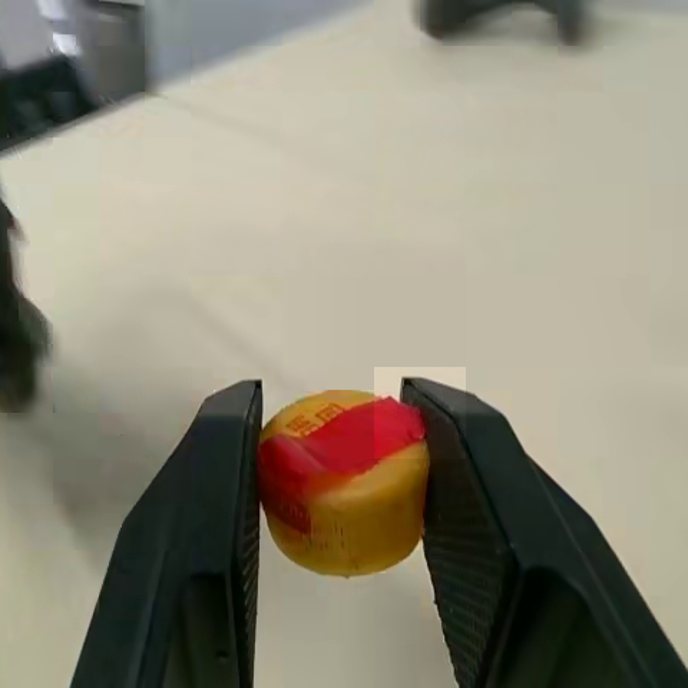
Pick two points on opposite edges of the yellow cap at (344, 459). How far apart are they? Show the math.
Actual size: about 2.8 cm
Edge pixels: (344, 390), (344, 575)
Size in pixels = 575 - 390 = 185 px
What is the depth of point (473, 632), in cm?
6.7
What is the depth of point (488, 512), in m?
0.063
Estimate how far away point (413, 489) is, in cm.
7.9
